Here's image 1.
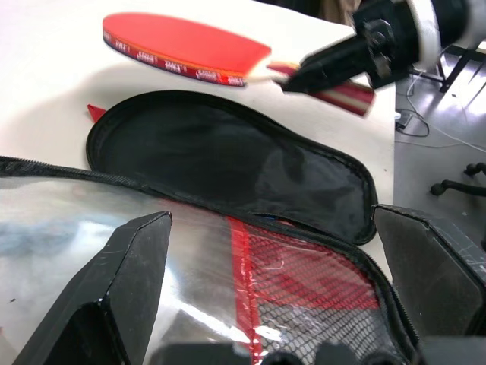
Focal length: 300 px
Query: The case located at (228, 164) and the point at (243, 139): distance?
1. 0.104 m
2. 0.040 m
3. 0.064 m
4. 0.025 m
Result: 2
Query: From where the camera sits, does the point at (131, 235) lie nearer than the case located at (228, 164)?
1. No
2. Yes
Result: 2
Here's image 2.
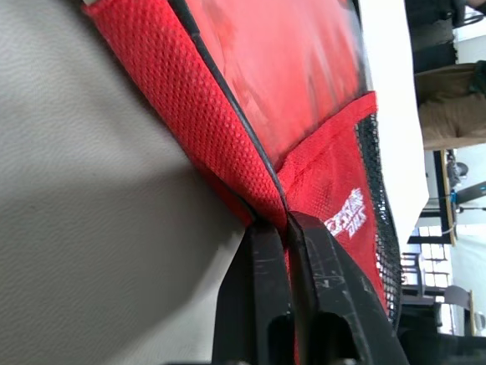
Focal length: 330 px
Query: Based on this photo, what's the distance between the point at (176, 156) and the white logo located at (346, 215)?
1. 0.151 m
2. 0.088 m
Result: 2
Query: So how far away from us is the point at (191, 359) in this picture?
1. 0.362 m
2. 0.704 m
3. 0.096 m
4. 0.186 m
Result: 3
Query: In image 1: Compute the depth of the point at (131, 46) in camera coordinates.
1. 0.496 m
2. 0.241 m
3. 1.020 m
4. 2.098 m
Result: 2
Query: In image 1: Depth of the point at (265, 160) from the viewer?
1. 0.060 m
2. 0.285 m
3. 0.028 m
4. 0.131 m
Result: 2
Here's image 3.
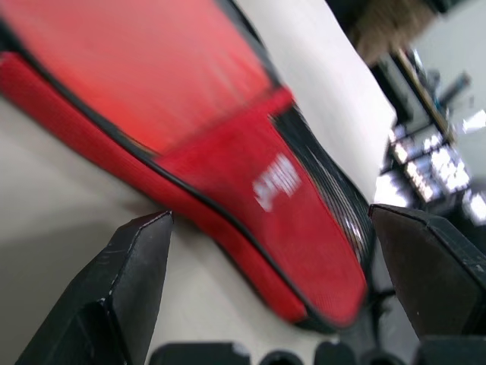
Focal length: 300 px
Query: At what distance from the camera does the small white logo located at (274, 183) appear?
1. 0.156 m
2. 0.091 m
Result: 1
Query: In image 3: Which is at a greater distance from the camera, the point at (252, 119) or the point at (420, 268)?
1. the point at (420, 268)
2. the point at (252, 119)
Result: 2
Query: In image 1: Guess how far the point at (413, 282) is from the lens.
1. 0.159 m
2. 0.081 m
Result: 2
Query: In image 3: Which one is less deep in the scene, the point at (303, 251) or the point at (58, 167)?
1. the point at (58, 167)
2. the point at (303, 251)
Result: 1
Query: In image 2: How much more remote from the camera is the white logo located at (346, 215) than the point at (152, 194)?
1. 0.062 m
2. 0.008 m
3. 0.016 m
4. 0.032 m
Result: 1
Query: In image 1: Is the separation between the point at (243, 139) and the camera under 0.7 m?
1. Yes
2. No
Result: 1
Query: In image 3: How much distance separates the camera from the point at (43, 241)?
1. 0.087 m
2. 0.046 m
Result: 1
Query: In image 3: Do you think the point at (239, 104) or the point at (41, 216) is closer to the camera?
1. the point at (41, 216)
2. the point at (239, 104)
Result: 1
